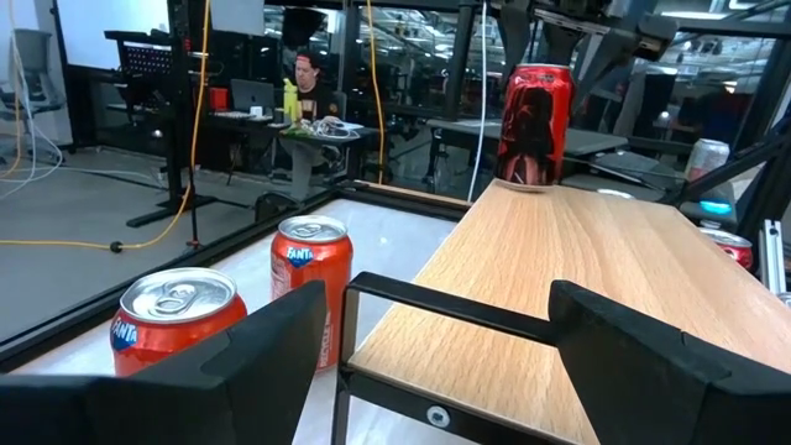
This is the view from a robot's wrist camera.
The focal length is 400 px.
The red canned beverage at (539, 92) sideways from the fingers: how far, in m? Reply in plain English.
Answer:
Just about 0.123 m to the right.
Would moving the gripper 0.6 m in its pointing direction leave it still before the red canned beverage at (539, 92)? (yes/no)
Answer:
no
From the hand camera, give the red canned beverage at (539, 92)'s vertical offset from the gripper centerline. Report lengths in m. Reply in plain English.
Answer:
Looks like 0.046 m up.
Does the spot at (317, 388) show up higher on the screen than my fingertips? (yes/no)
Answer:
No.
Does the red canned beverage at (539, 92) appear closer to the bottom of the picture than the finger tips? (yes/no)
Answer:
No.
